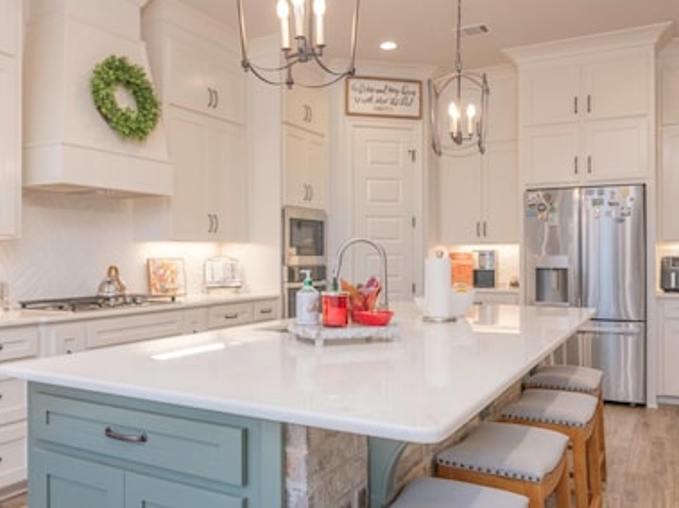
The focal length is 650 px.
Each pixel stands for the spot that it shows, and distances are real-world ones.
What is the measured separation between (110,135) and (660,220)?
4284 mm

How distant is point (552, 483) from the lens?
6.83 feet

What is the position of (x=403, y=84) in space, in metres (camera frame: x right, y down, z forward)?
(0.57, -1.53, 5.89)

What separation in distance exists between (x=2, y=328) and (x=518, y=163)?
4.33m

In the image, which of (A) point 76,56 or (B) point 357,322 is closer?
(B) point 357,322

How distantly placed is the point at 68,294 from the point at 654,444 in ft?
12.3

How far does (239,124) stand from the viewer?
16.3ft

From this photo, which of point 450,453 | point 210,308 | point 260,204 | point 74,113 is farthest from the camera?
point 260,204

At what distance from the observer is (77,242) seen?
4.01 meters

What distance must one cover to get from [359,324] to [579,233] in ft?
11.7

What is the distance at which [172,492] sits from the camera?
152cm

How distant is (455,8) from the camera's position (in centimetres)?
449

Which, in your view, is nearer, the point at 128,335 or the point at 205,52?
the point at 128,335

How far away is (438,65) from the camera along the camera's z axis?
5.90 metres

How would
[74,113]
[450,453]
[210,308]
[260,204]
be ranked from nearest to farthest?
[450,453]
[74,113]
[210,308]
[260,204]

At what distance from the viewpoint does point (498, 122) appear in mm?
6072

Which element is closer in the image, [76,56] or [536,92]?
[76,56]

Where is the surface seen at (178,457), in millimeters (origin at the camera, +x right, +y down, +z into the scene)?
(-377, 472, 1504)

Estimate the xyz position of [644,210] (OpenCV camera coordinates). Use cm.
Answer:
(232, -34, 517)

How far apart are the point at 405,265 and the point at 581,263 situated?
1430 millimetres

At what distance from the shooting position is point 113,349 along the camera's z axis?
2.01 meters

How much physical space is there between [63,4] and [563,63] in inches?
153

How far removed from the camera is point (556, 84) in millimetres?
5479
